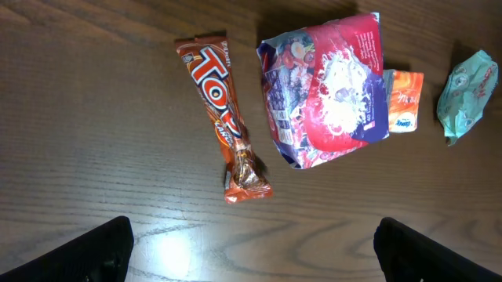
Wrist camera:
<question>Imagine showing someone this image flipped left-to-right; which object would they see farther left, the teal foil packet seen at (471, 83) or the orange packet seen at (202, 52)?
1) the teal foil packet
2) the orange packet</question>
<answer>1) the teal foil packet</answer>
<question>Which side of the image centre is crowded by the teal foil packet seen at (471, 83), left or right?
1) right
2) left</question>
<answer>1) right</answer>
